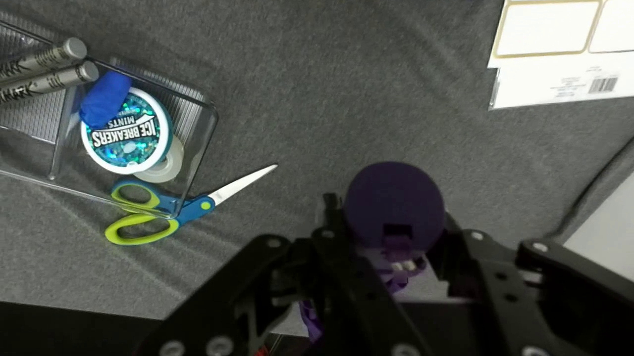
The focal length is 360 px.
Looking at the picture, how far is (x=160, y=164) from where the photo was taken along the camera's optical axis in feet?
1.18

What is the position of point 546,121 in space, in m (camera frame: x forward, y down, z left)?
(0.432, -0.070, -0.273)

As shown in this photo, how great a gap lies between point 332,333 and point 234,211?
0.36 meters

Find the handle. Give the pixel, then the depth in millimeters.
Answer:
(393, 203), 139 millimeters

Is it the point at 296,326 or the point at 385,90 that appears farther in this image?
the point at 296,326

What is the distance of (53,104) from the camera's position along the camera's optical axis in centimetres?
33.4

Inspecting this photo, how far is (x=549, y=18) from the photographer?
363 millimetres

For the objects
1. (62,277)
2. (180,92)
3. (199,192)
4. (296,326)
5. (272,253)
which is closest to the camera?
(272,253)

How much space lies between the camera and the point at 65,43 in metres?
0.25

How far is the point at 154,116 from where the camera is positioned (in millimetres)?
332

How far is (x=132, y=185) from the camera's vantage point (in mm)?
393

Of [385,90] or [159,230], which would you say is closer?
[385,90]

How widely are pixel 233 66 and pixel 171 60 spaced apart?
55mm

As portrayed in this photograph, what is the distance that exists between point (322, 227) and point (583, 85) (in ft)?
1.40

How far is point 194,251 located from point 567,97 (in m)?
0.48

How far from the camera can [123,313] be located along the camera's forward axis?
1.654ft

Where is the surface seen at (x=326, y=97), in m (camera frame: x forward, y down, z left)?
(0.376, -0.086, -0.009)

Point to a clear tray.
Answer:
(207,136)

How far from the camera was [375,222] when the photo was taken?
0.440ft
